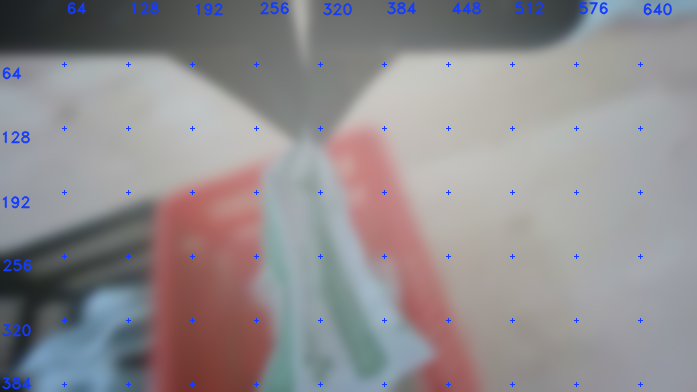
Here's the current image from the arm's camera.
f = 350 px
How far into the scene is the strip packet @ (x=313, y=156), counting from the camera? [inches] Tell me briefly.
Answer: Roughly 4.1 inches.
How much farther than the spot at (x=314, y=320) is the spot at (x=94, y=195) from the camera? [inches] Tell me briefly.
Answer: About 6.7 inches.
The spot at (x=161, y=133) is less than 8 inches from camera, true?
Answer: no
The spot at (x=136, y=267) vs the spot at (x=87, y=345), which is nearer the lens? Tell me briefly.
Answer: Pretty sure it's the spot at (x=87, y=345).
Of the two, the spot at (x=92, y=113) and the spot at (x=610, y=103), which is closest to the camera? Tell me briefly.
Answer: The spot at (x=610, y=103).
